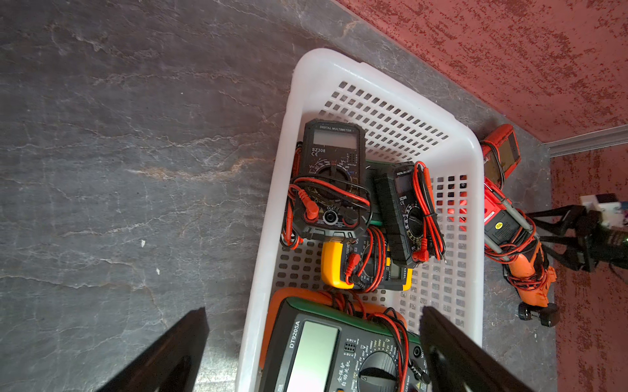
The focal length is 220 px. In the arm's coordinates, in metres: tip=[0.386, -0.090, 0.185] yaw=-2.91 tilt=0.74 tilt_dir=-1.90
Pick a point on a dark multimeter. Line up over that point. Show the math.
Dark multimeter: at (332, 351)
Spot straight below the gripper: (269, 283)
Gap right in the picture ~ 0.063 m
Gap up in the picture ~ -0.064 m
Picture right, in the arm's axes = (cos(yaw), sin(yaw)) = (cos(-2.91), sin(-2.91)) = (-0.973, -0.230)
Picture up, in the arm's axes = (-sin(yaw), cos(yaw)) = (0.230, -0.973)
Move = gap right * picture right + gap up * picture up = 0.063 * (-0.973, -0.230) + (-0.064) * (0.230, -0.973) = (-0.076, 0.048) m
Target = tip + move = (0.386, -0.090) + (-0.076, 0.048) = (0.310, -0.042) m
Distance to move = sqrt((-0.076)**2 + 0.048**2) = 0.090 m
Lined up to begin with (within 0.02 m)? 0.090 >= 0.02, so no
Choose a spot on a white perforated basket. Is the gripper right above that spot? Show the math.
White perforated basket: at (341, 89)
Spot straight below the gripper: (269, 283)
Gap right in the picture ~ 0.073 m
Gap up in the picture ~ 0.164 m
Picture right, in the arm's axes = (cos(yaw), sin(yaw)) = (cos(-2.91), sin(-2.91)) = (-0.973, -0.230)
Picture up, in the arm's axes = (-sin(yaw), cos(yaw)) = (0.230, -0.973)
Move = gap right * picture right + gap up * picture up = 0.073 * (-0.973, -0.230) + 0.164 * (0.230, -0.973) = (-0.033, -0.176) m
Target = tip + move = (0.386, -0.090) + (-0.033, -0.176) = (0.353, -0.266) m
Distance to move = sqrt((-0.033)**2 + (-0.176)**2) = 0.179 m
Lined up (within 0.02 m)? 0.179 >= 0.02, so no
